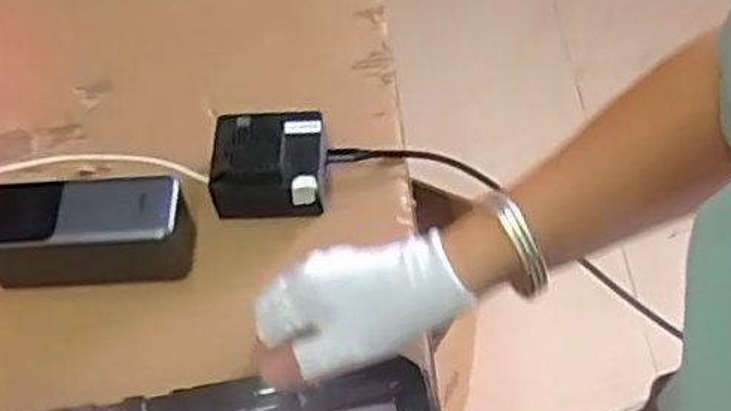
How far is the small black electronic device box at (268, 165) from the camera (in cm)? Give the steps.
Endpoints: (209, 165), (327, 165)
Actual size: about 8.3 cm
Size in pixels = 327 - 209 = 118 px
Focal length: about 860 px
Distance from the camera = focal length * actual size / size in pixels = 860 * 8.3 / 118 = 60.5 cm
